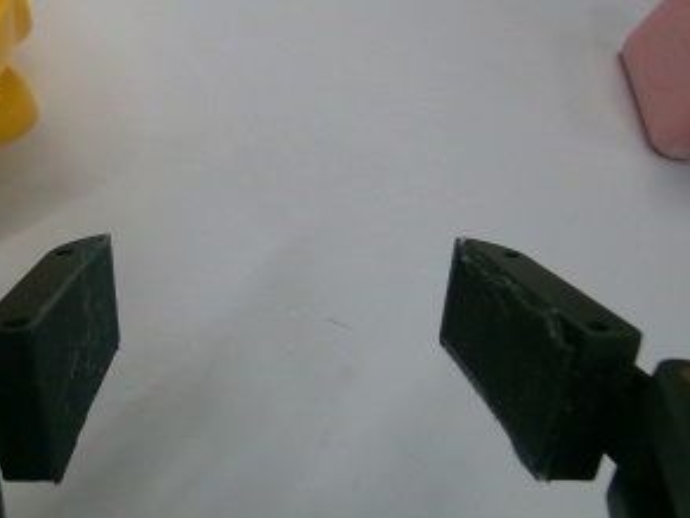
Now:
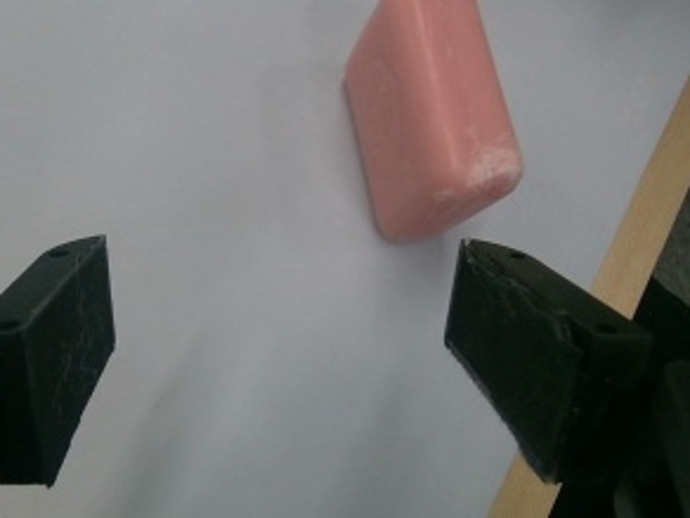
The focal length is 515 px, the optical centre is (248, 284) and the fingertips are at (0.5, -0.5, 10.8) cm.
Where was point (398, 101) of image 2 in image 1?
out of view
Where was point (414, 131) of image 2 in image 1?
out of view
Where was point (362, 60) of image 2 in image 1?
[660, 18]
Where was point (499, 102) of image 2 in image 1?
out of view
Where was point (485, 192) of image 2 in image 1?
out of view
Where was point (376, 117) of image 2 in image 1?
[672, 51]
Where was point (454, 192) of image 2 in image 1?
out of view
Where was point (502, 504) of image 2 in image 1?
out of view
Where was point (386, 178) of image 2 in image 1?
[678, 93]
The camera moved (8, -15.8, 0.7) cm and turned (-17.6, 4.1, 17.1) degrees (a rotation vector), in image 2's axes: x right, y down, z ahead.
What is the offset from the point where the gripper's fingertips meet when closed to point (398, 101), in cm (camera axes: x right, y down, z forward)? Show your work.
Match in image 1: out of view, so can't triangulate
Estimated depth ~ 16.3 cm
Right of the camera = (x - centre x) * depth / focal length = (398 - 248) * 16.3 / 515 = 4.7 cm
Down from the camera = (y - centre y) * depth / focal length = (101 - 284) * 16.3 / 515 = -5.8 cm
Offset = (right, down, depth) - fingertips = (4.7, -5.8, 16.3) - (0.5, -0.5, 10.8) = (4.2, -5.3, 5.5) cm
Is that point where the fingertips would close? no
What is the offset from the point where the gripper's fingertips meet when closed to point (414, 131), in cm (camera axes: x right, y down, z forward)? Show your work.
Match in image 1: out of view, so can't triangulate
Estimated depth ~ 15.6 cm
Right of the camera = (x - centre x) * depth / focal length = (414 - 248) * 15.6 / 515 = 5.0 cm
Down from the camera = (y - centre y) * depth / focal length = (131 - 284) * 15.6 / 515 = -4.6 cm
Offset = (right, down, depth) - fingertips = (5.0, -4.6, 15.6) - (0.5, -0.5, 10.8) = (4.5, -4.1, 4.8) cm
Is that point where the fingertips would close? no
